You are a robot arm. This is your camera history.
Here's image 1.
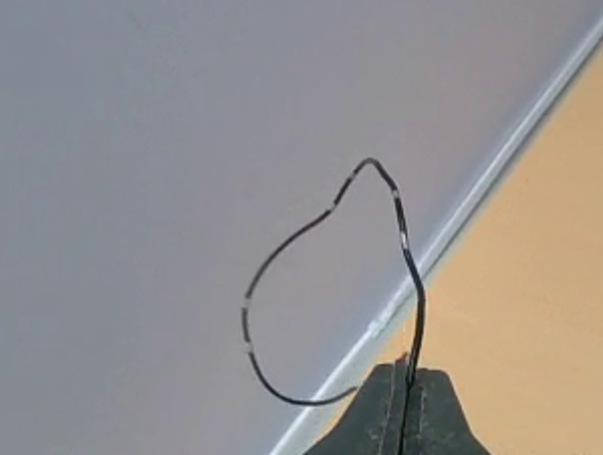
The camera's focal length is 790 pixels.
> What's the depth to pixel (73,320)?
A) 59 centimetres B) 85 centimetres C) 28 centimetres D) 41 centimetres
A) 59 centimetres
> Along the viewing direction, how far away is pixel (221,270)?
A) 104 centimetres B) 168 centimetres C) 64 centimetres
C) 64 centimetres
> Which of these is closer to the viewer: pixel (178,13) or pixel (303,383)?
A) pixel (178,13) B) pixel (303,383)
A) pixel (178,13)
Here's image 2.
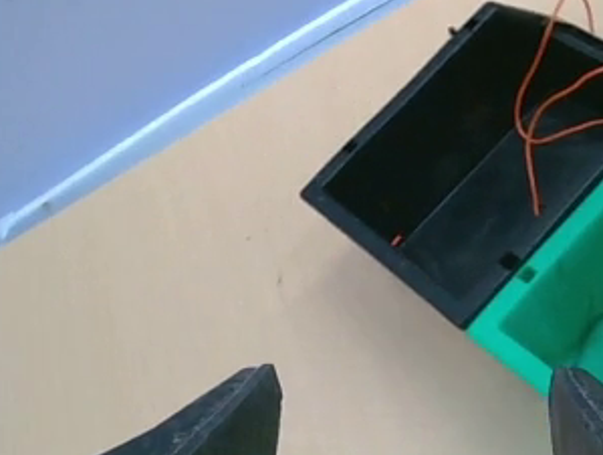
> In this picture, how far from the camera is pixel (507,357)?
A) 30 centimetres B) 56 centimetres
A) 30 centimetres
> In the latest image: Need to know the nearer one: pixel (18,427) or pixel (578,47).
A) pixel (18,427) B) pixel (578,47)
B) pixel (578,47)
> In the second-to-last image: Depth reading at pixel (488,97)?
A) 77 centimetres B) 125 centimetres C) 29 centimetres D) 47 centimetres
A) 77 centimetres
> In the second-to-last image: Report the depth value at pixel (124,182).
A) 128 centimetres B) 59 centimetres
B) 59 centimetres
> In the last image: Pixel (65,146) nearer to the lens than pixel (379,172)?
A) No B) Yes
A) No
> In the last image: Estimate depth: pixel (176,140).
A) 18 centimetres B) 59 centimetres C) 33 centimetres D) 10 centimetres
B) 59 centimetres
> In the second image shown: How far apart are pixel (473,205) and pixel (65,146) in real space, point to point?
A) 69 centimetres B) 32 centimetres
B) 32 centimetres
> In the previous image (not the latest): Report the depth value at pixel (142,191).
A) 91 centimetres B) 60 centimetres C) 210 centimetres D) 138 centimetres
B) 60 centimetres
